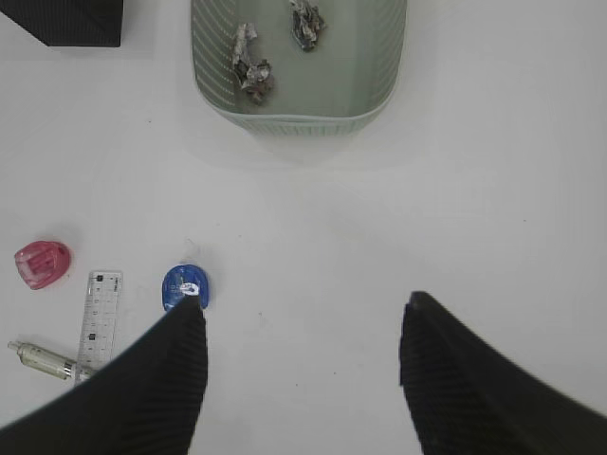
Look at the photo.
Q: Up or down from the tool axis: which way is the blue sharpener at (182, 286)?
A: down
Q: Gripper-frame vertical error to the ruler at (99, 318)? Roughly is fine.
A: down: 18 centimetres
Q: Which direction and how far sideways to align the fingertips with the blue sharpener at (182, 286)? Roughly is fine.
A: left: 10 centimetres
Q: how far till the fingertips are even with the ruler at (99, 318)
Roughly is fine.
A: roughly 24 centimetres
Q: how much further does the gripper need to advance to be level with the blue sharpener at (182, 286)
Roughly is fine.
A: roughly 23 centimetres
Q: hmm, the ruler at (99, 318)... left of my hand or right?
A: left
